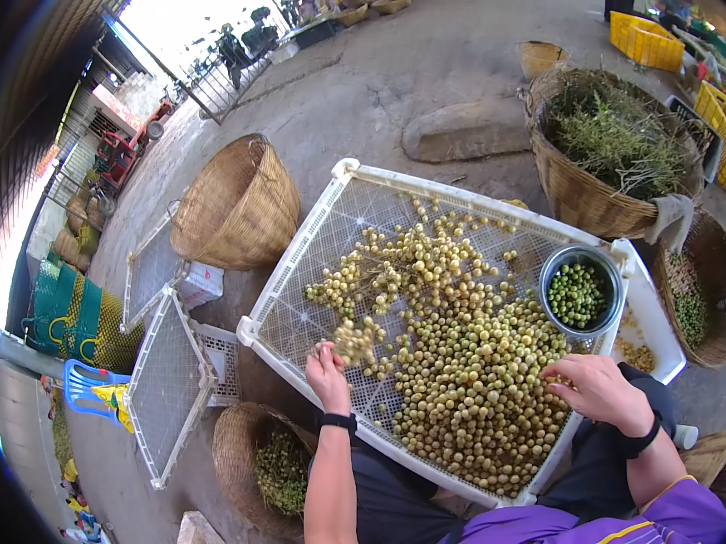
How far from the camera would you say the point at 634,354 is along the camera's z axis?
0.504 meters

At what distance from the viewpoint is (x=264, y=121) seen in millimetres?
1975

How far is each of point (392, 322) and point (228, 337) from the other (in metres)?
0.913

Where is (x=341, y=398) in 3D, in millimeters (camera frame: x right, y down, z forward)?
(-37, 203, 415)

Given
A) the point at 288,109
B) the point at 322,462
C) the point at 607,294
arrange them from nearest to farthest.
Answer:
1. the point at 322,462
2. the point at 607,294
3. the point at 288,109

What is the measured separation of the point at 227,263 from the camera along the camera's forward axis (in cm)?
101.3

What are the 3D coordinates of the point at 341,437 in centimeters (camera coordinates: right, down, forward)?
(-3.9, 25.8, 38.1)

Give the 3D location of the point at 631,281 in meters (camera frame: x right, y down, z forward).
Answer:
(0.814, 0.032, 0.555)

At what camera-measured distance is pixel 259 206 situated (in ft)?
3.001

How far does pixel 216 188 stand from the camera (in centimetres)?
127.2

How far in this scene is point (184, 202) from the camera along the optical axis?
1157mm

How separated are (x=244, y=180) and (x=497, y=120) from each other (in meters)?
1.269

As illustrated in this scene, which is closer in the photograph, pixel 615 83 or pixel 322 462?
pixel 322 462

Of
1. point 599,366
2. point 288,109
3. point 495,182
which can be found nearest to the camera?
point 599,366

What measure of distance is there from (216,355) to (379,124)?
4.521 feet

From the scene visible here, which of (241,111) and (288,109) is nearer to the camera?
(288,109)

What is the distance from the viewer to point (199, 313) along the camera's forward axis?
144.2cm

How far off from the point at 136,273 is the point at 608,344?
2.333 meters

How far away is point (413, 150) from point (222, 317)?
123.7 centimetres

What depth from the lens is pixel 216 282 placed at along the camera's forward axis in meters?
1.392

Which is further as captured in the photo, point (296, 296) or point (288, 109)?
point (288, 109)

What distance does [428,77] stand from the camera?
1.330 meters

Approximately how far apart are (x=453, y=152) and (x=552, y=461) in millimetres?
1108
